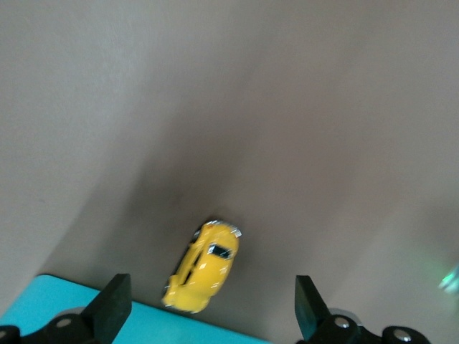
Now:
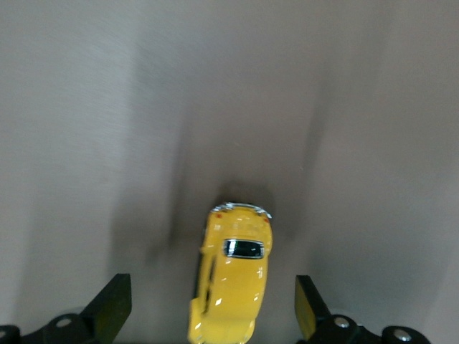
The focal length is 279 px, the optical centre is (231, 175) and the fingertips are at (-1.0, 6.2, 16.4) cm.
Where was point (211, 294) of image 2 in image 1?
[192, 274]
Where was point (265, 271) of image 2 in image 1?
[227, 268]
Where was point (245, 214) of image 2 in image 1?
[225, 230]
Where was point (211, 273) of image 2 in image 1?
[196, 260]
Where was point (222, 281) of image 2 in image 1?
[201, 268]
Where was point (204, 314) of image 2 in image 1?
[182, 286]
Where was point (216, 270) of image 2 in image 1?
[201, 260]
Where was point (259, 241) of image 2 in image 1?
[230, 249]
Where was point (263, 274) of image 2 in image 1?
[226, 270]
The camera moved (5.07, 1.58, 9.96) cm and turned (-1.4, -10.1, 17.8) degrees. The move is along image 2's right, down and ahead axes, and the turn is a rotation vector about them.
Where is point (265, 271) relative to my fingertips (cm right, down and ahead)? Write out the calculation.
Same point in image 1: (227, 268)
Lens distortion: small
Without the rotation = (227, 268) rotated by (1.4, 10.1, -17.8) degrees = (304, 252)
Parallax in x = 304 - 265 = 39 px
Pixels from centre = 304 - 231 = 73 px
Depth = (focal length * move right - pixels from centre * move ahead) / parallax = (279 * 5.07 - 73 * 9.96) / 39 = (1414.53 - 727.08) / 39 = 687.45 / 39 = 17.6 cm
Right of the camera = (x - centre x) * depth / focal length = (265 - 231) * 17.6 / 279 = 2.1 cm
Down from the camera = (y - centre y) * depth / focal length = (271 - 175) * 17.6 / 279 = 6.1 cm
Offset = (right, down, depth) - fingertips = (2.1, 6.1, 17.6) - (-1.0, 6.2, 16.4) = (3.1, -0.1, 1.2) cm
Would the fingertips close on that exact spot? maybe
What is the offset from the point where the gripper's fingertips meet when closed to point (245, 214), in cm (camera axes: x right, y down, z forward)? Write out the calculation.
Same point in image 1: (225, 230)
Lens distortion: small
Without the rotation = (225, 230) rotated by (1.4, 10.1, -17.8) degrees = (290, 215)
Parallax in x = 290 - 245 = 45 px
Pixels from centre = 290 - 231 = 59 px
Depth = (focal length * move right - pixels from centre * move ahead) / parallax = (279 * 5.07 - 59 * 9.96) / 45 = (1414.53 - 587.64) / 45 = 826.89 / 45 = 18.4 cm
Right of the camera = (x - centre x) * depth / focal length = (245 - 231) * 18.4 / 279 = 0.9 cm
Down from the camera = (y - centre y) * depth / focal length = (214 - 175) * 18.4 / 279 = 2.6 cm
Offset = (right, down, depth) - fingertips = (0.9, 2.6, 18.4) - (-1.0, 6.2, 16.4) = (1.9, -3.6, 2.0) cm
Would the fingertips close on that exact spot? no
